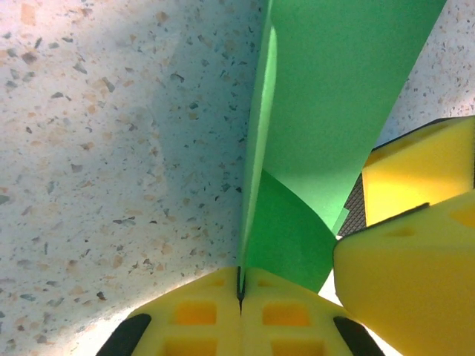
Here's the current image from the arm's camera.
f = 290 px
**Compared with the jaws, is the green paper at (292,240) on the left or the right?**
Right

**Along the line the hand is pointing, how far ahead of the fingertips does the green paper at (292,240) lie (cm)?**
1.8 cm

